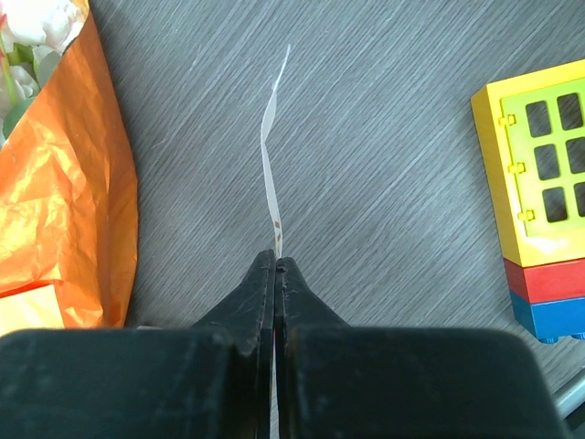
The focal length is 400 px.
- How far from the camera would you say pixel (41, 100) is, in cm? Tell me briefly.
- Maybe 18.3 centimetres.
- What is the Euclidean distance between pixel (542, 341) and pixel (38, 154), in cm? Tell me briefly.
- Looks like 27.2 centimetres.
- Is pixel (542, 341) less than 40 centimetres out from the lens? True or false?
- True
- What distance separates pixel (415, 38) from the camera, in cm? Tell me briefly.
- Pixel (415, 38) sits about 23.7 centimetres away.
- Checking: how far is pixel (428, 58) from my camera right now, in cm? Tell me briefly.
- The camera is 23.6 centimetres from pixel (428, 58).
- From the camera, how far is pixel (450, 115), in cm? Tell me briefly.
- Roughly 23.6 centimetres from the viewpoint.
- What is the distance between pixel (44, 290) and pixel (450, 115), measured point to point, in cm? Tell me briefly.
- Roughly 26.0 centimetres in a straight line.
- What is the distance between pixel (415, 38) and pixel (41, 100), measured point to point, in cm? Tell me briefly.
- The distance is about 20.6 centimetres.
